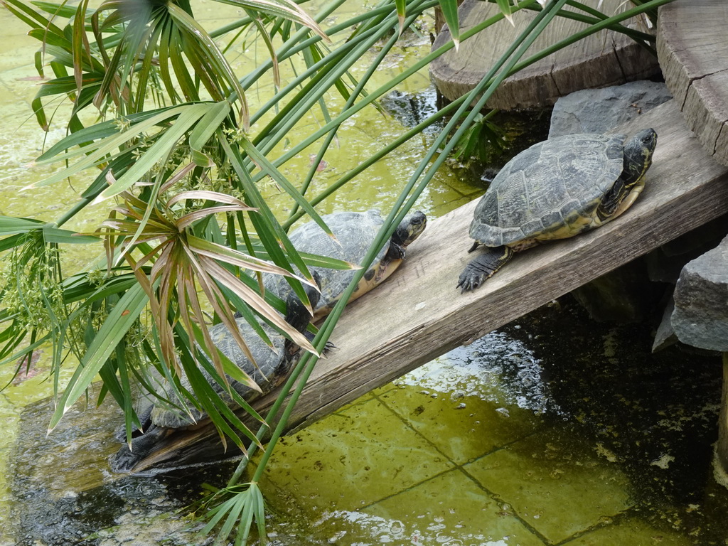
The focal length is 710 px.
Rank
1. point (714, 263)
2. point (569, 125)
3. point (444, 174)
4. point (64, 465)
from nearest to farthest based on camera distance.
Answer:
point (714, 263) < point (64, 465) < point (569, 125) < point (444, 174)

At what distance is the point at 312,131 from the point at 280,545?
3321mm

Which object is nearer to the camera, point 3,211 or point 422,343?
point 422,343

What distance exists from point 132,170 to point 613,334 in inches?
89.2

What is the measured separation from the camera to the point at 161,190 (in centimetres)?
141

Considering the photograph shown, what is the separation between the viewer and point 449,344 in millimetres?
2236

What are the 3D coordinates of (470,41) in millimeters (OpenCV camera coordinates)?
(537, -1162, 3547)

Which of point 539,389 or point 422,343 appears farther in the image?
point 539,389

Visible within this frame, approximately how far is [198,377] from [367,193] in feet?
8.54

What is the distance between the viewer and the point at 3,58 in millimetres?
6801

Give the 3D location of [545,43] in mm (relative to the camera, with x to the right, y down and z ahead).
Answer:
(846, -1071, 3289)

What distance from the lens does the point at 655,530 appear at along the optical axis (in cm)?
213

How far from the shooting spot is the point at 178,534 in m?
2.33

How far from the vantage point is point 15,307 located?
1.71m

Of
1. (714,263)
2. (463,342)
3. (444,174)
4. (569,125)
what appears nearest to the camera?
(714,263)

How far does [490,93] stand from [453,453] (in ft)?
4.24

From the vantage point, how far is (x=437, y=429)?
2707 millimetres

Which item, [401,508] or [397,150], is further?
[397,150]

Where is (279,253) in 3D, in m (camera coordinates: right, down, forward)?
(-0.19, -0.04, 1.58)

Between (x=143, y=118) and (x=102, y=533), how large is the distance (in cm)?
146

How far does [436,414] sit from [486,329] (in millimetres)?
677

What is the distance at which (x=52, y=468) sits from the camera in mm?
2643

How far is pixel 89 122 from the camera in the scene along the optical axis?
5.51 metres
